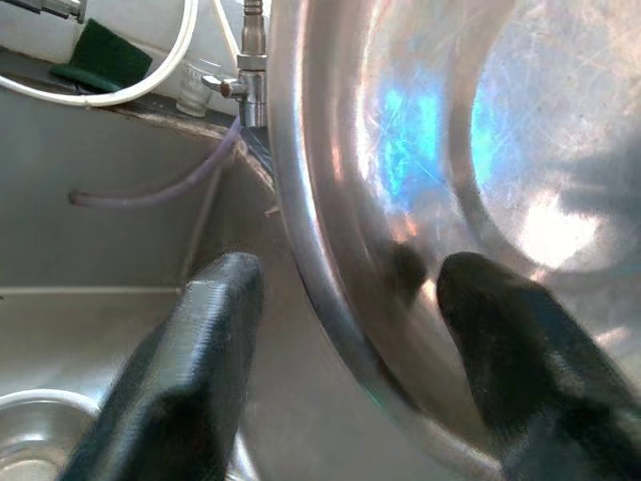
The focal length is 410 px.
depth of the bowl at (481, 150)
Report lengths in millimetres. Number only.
114

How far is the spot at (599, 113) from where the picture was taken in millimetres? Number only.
112

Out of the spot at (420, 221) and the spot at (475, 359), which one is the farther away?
spot at (420, 221)

